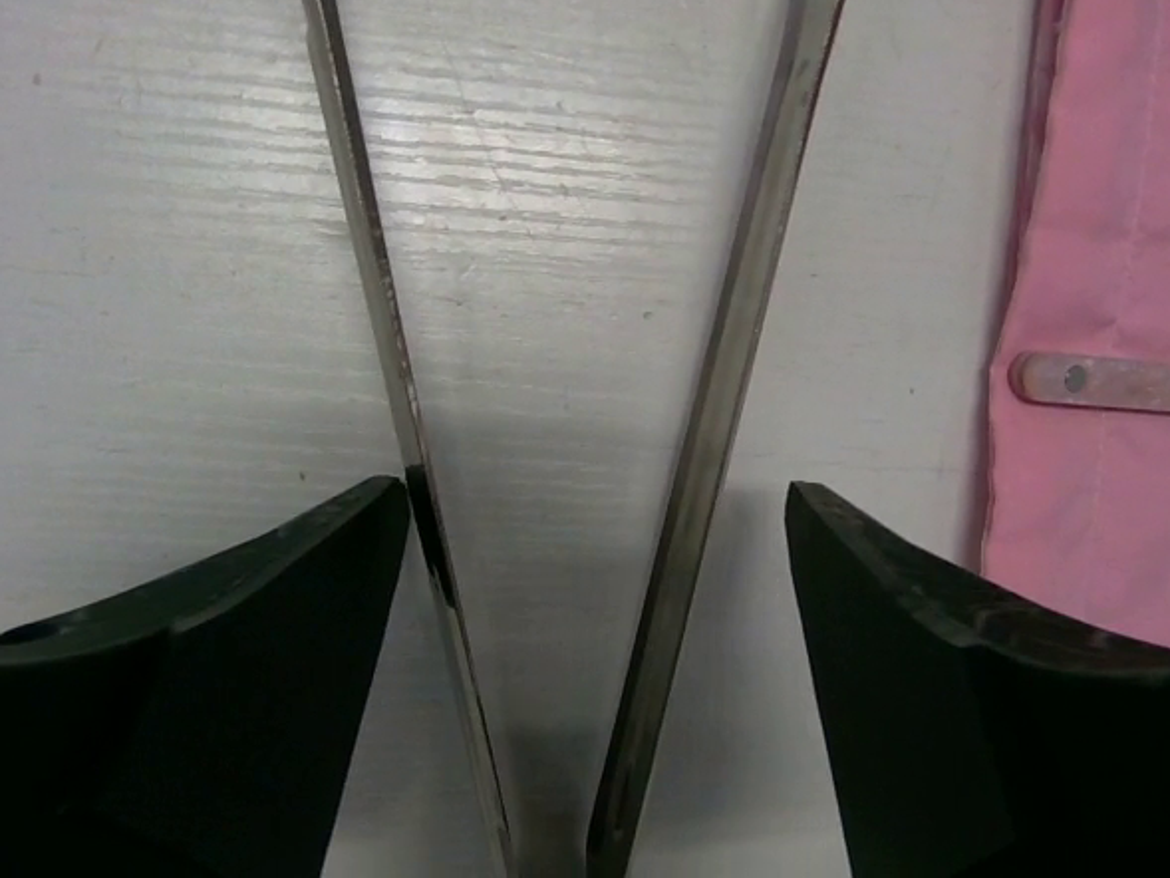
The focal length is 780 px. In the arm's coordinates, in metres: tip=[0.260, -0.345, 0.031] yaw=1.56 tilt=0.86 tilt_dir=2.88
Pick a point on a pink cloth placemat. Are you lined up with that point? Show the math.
Pink cloth placemat: pixel (1127, 519)
Going straight down, the gripper lands at: (576, 484)
Error right in the image ≈ 0.138 m
Error up in the image ≈ -0.013 m
Image right, in the arm's axes = (cos(yaw), sin(yaw)) = (cos(1.56), sin(1.56)) = (0.011, 1.000)
Image up, in the arm's axes = (-sin(yaw), cos(yaw)) = (-1.000, 0.011)
Move = error right × image right + error up × image up = 0.138 × (0.011, 1.000) + (-0.013) × (-1.000, 0.011) = (0.015, 0.138) m
New position = tip + move = (0.260, -0.345) + (0.015, 0.138) = (0.275, -0.207) m
Distance to move = √(0.015² + 0.138²) = 0.139 m
Lined up (within 0.02 m)? 0.139 ≥ 0.02, so no
